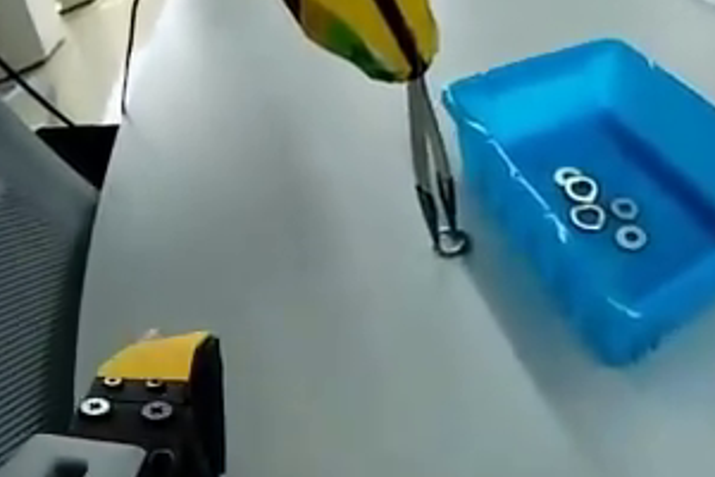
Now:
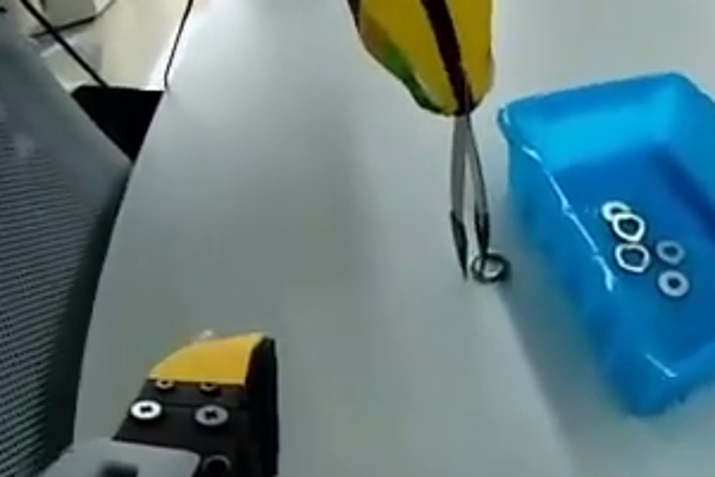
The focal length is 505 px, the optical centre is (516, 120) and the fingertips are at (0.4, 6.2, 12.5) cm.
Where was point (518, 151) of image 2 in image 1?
[465, 127]
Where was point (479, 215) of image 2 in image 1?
[444, 185]
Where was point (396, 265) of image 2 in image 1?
[359, 258]
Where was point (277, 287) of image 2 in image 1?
[244, 294]
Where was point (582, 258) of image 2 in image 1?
[537, 221]
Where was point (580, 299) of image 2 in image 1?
[540, 261]
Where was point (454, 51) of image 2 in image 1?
[397, 16]
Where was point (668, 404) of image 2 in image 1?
[640, 352]
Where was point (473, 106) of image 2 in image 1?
[424, 67]
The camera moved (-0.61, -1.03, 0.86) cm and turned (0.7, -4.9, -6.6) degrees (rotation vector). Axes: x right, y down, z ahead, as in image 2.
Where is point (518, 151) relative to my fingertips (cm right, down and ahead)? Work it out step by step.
Match in image 1: (465, 127)
Lens distortion: small
Without the rotation = (465, 127) rotated by (-0.7, 4.9, 6.6) degrees = (507, 130)
Disparity in y = 130 − 151 = -21 px
Pixels from centre = 130 − 120 = 10 px
Depth = (focal length × move down − pixels from centre × move ahead) / disparity = (505 × (-1.03) − 10 × 0.86) / (-21) = (-520.15 − 8.6) / (-21) = -528.75 / (-21) = 25.2 cm
Right of the camera = (x − centre x) × depth / focal length = (518 − 516) × 25.2 / 505 = 0.1 cm
Down from the camera = (y − centre y) × depth / focal length = (151 − 120) × 25.2 / 505 = 1.5 cm
From the fingertips = (right, down, depth) − fingertips = (0.1, 1.5, 25.2) − (0.4, 6.2, 12.5) = (-0.3, -4.7, 12.7) cm
Would closing now pinch that exact spot? no
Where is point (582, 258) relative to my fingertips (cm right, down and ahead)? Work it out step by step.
Match in image 1: (537, 221)
Lens distortion: too large to triangulate
Estimated depth ≈ 19.7 cm
Right of the camera ≈ 2.7 cm
Down from the camera ≈ 5.6 cm
From the fingertips = (right, down, depth) − fingertips = (2.7, 5.6, 19.7) − (0.4, 6.2, 12.5) = (2.3, -0.6, 7.2) cm
Would closing now pinch that exact spot? no
